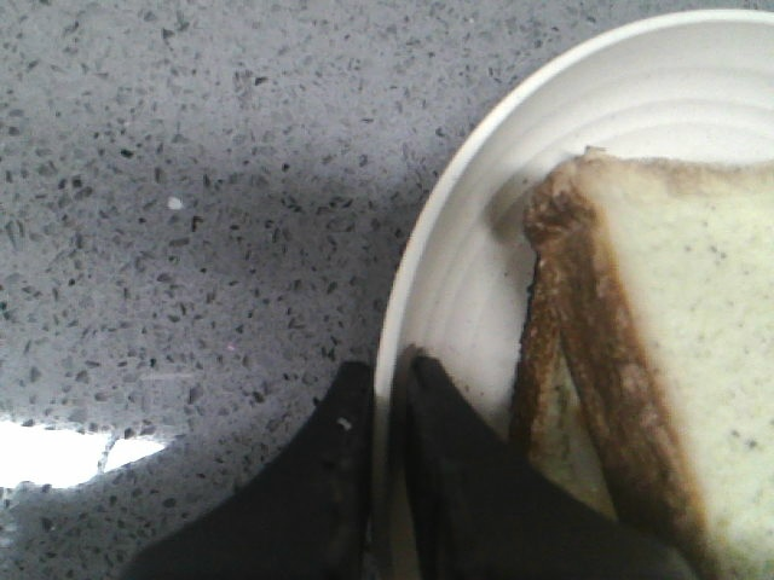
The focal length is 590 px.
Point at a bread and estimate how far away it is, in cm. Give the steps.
Pixel: (549, 431)
Endpoints: (513, 409), (575, 391)
Size in the image = sqrt((575 - 513)^2 + (409 - 391)^2) = 65 px
Physical size ≈ 1.4 cm
Distance = focal length * physical size / size in the image = 590 * 1.4 / 65 = 12.7 cm
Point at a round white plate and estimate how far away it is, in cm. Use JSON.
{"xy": [675, 85], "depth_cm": 14.1}
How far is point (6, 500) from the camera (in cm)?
11.5
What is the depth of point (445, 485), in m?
0.073
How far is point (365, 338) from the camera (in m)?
0.134
